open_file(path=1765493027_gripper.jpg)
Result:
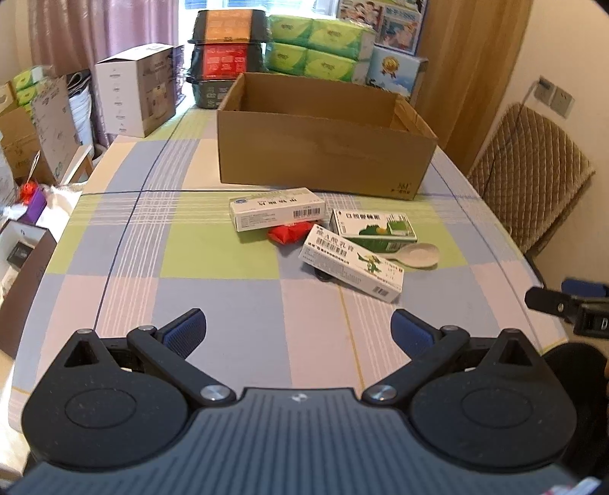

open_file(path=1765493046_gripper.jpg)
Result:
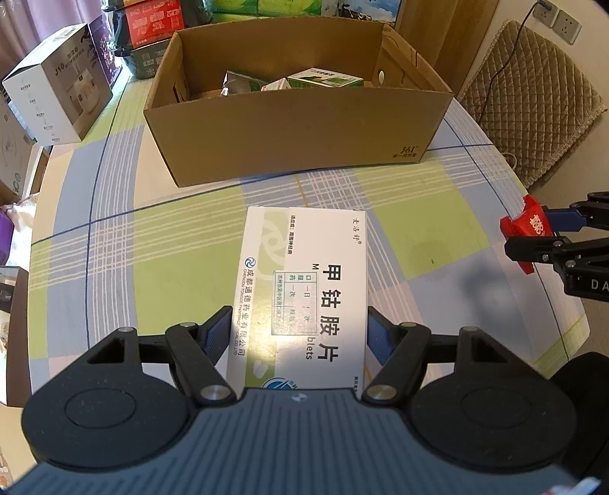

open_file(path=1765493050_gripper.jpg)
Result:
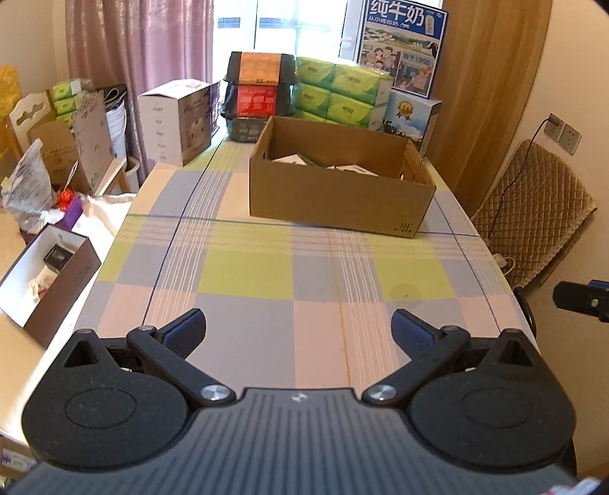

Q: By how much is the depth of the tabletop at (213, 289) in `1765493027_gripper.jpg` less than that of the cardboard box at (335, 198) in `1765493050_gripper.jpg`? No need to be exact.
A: 19 centimetres
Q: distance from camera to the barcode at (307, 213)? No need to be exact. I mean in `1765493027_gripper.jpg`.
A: approximately 37 centimetres
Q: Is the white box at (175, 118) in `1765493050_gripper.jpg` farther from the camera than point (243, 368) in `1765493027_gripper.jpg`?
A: yes
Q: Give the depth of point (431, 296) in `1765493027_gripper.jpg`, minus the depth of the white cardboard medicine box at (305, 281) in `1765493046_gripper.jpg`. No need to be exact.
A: 20 centimetres
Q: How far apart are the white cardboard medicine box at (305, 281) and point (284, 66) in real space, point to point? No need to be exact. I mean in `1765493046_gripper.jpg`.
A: approximately 41 centimetres
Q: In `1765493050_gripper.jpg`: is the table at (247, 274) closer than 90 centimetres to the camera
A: yes
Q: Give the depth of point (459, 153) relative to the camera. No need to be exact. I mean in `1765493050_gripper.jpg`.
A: approximately 93 centimetres
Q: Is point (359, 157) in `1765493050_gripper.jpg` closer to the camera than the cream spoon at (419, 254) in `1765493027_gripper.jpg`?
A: no
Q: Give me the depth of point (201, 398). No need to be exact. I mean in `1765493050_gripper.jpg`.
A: approximately 6 centimetres
